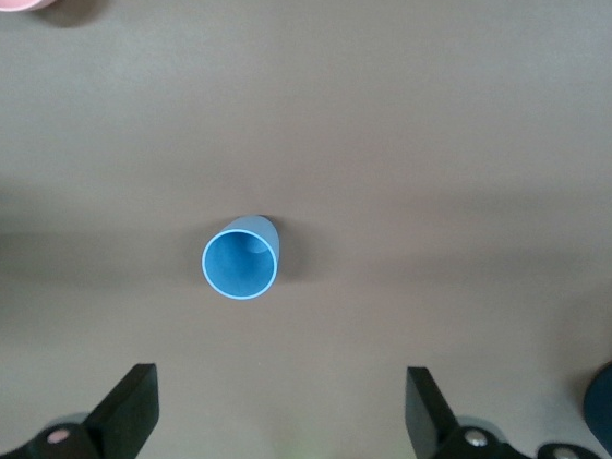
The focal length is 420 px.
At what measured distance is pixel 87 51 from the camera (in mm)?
485

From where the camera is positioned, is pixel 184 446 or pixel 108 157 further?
pixel 184 446

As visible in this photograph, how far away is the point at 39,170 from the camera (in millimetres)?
530

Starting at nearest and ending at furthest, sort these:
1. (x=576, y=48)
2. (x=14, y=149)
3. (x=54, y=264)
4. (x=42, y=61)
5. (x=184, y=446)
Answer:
1. (x=576, y=48)
2. (x=42, y=61)
3. (x=14, y=149)
4. (x=54, y=264)
5. (x=184, y=446)

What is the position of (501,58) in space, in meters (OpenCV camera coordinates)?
(0.220, -0.193, 0.465)

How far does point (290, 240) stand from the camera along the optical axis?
0.541 m

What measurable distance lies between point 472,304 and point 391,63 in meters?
0.324

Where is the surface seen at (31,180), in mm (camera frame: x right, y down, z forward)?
(-347, -62, 534)

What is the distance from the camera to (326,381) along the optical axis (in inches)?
23.64

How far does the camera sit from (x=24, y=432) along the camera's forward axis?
2.140ft

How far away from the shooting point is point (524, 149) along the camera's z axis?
0.493m

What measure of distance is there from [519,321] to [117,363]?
0.562 metres

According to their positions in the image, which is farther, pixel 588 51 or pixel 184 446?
pixel 184 446

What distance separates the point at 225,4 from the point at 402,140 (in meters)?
0.251

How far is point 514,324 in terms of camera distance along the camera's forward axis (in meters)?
0.560

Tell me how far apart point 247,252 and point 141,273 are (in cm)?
15.1

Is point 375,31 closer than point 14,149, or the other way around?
point 375,31

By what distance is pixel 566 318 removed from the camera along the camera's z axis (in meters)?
0.554

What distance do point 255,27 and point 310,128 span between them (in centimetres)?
12.6

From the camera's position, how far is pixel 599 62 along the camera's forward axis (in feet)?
1.514

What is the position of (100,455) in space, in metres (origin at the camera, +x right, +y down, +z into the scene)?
(-0.054, 0.060, 0.113)

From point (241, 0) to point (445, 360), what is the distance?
0.522m

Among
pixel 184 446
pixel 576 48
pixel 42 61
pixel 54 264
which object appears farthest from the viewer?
pixel 184 446
